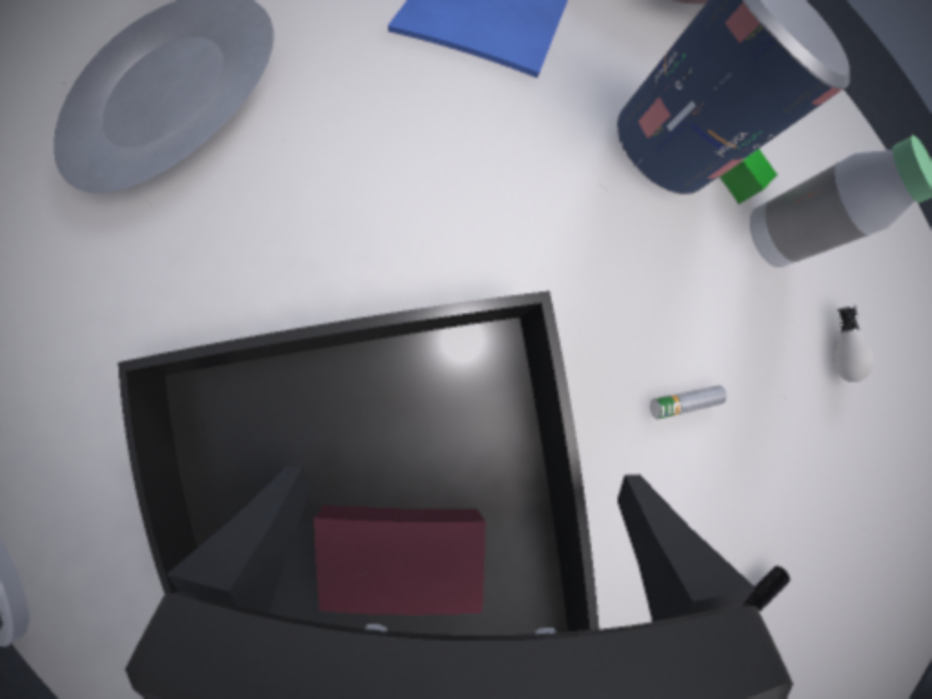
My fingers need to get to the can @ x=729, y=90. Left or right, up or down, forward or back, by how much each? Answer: 10.6 centimeters right, 14.2 centimeters up, 5.2 centimeters forward
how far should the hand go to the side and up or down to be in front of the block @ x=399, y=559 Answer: 2.5 centimeters left, 3.6 centimeters down
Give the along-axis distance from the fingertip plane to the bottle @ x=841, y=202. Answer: 5.9 centimeters
